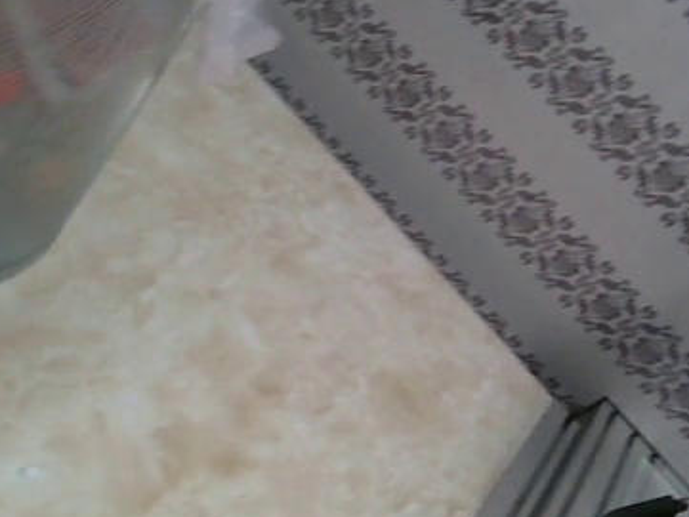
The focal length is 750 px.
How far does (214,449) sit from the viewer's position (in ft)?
1.553

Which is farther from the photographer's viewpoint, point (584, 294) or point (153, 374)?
point (584, 294)

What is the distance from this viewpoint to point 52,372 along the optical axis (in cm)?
44.5

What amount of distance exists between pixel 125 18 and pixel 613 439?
0.618m

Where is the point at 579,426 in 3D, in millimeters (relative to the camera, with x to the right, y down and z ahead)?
(235, 168, 736)

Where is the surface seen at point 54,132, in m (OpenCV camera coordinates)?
(-0.135, -0.058, 0.357)

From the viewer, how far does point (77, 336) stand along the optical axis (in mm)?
471

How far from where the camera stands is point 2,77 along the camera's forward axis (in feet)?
1.033

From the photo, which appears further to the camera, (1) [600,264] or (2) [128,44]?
(1) [600,264]

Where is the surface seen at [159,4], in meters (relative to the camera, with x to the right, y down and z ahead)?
(-0.074, -0.101, 0.305)

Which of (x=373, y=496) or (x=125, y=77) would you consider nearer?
(x=125, y=77)

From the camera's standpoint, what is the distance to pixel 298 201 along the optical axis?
68.6 centimetres

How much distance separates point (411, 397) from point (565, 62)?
341 mm

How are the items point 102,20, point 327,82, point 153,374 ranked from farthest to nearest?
point 327,82 → point 153,374 → point 102,20

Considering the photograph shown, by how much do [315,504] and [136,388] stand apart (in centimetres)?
13.8

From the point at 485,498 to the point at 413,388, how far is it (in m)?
0.104

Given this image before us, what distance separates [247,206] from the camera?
64.1 cm

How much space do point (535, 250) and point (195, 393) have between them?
16.13 inches

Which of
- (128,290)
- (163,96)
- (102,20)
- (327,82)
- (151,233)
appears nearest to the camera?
(102,20)

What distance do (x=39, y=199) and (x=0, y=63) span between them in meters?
0.118

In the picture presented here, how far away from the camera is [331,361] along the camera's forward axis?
58.1 centimetres

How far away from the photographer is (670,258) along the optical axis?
27.22 inches

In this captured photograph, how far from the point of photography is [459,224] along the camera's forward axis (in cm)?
80.1
